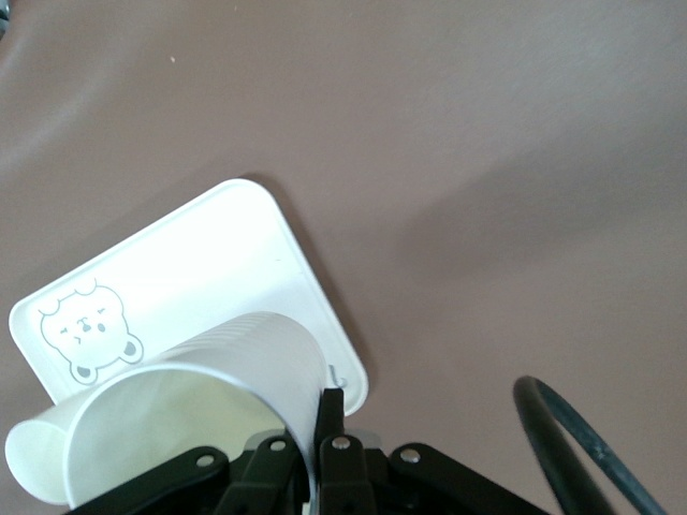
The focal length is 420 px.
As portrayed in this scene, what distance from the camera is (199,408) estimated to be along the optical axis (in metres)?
0.18

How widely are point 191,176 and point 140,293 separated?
12.3 centimetres

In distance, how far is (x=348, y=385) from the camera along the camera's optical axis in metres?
0.36

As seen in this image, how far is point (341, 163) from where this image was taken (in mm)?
323

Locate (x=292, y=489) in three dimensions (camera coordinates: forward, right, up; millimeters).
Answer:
(108, -14, -60)

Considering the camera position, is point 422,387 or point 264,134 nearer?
point 264,134

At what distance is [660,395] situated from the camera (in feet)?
1.03

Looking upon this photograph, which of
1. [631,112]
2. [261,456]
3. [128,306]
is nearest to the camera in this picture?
[261,456]

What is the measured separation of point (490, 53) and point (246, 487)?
301 millimetres

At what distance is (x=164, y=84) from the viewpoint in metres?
0.33

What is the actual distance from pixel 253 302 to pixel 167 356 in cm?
23.2

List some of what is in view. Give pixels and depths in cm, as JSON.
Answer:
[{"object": "cup", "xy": [203, 391], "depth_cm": 18.3}, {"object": "tray", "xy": [203, 275], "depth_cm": 36.5}]

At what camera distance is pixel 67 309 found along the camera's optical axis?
0.40 metres

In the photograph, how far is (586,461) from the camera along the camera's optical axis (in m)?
0.32

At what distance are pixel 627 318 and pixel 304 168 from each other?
0.27 m

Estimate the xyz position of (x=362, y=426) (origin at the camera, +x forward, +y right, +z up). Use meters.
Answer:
(0.369, 0.015, -0.149)

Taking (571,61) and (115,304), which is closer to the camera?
(571,61)

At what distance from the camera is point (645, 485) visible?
33.3 cm
